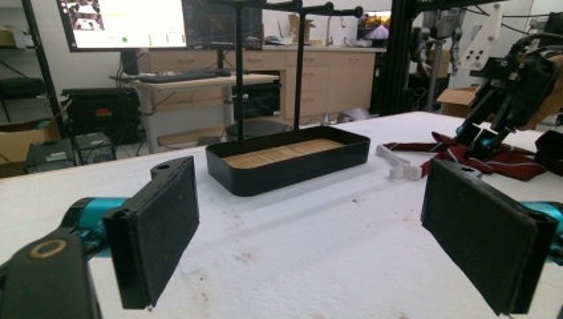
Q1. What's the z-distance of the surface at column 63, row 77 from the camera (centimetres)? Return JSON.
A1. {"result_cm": 244.6}

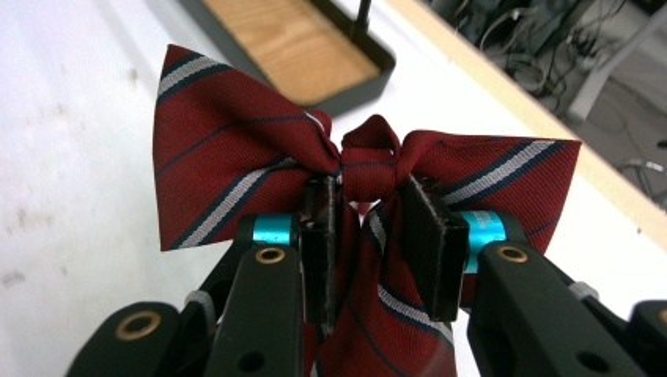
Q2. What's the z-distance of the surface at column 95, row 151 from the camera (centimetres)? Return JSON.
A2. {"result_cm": 20.4}

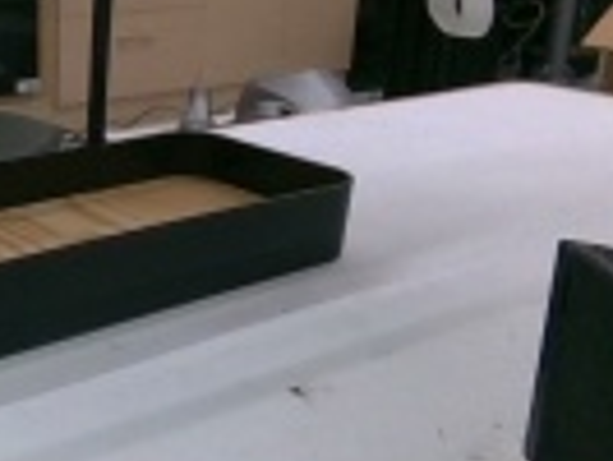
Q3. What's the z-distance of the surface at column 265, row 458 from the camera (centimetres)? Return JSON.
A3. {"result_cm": 25.5}

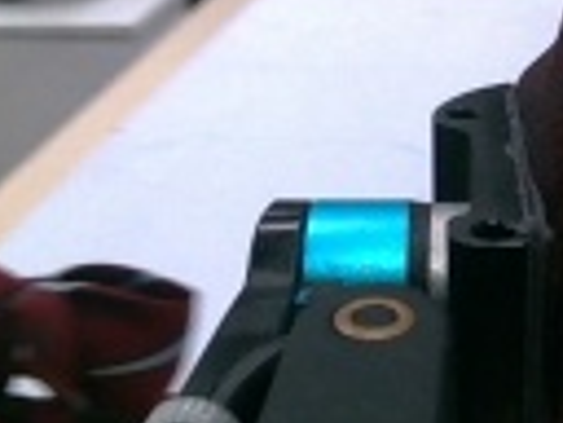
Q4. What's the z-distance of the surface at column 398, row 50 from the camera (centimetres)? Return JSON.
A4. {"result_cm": 54.2}

